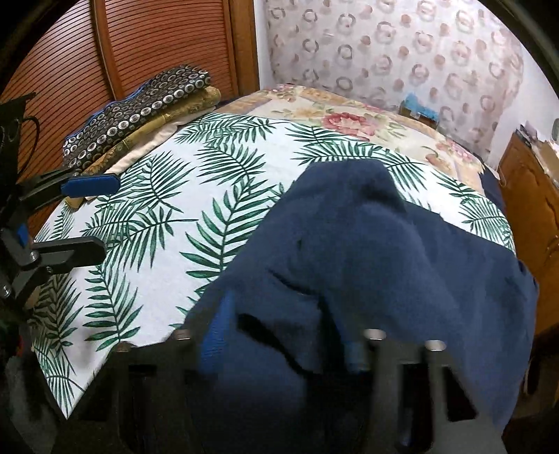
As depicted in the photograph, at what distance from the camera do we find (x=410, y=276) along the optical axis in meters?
0.110

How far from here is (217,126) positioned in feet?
0.879

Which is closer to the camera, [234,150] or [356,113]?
[234,150]

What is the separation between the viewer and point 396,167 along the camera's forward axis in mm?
199

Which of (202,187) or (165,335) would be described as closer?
(165,335)

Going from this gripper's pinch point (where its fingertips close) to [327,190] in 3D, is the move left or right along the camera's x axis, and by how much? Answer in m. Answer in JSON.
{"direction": "right", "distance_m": 0.035}

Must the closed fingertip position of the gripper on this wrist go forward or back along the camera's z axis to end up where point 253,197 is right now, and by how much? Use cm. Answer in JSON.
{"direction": "forward", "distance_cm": 4.7}

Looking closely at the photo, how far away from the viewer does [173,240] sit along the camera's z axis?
155 millimetres

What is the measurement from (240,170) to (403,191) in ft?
0.515

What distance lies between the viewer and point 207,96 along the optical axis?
30.9 centimetres

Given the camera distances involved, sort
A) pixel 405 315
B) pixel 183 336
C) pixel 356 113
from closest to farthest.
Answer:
pixel 183 336, pixel 405 315, pixel 356 113

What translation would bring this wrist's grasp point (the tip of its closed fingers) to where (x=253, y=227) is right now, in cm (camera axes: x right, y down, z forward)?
(-2.0, -4.5, 3.0)

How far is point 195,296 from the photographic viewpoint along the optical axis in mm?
130

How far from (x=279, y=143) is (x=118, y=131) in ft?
0.821

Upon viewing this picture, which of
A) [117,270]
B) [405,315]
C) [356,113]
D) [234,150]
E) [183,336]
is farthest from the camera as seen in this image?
[356,113]

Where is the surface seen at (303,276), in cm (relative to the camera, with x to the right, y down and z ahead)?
(1.4, 2.2, 12.3)

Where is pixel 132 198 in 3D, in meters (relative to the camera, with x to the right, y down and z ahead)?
(-0.155, -0.042, 0.188)

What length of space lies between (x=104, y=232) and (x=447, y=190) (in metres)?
0.356

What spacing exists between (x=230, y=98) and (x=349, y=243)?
4.157 ft

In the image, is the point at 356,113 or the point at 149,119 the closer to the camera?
the point at 149,119

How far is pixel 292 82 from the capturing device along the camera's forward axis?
1662mm

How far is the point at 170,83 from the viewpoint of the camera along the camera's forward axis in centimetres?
27.2

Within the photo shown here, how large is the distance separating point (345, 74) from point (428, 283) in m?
1.939

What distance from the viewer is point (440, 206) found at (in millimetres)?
165

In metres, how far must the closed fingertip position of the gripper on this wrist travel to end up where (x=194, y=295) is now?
0.056

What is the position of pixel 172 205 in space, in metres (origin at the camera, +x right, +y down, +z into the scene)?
(-0.095, -0.030, 0.177)

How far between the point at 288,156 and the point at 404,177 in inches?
4.75
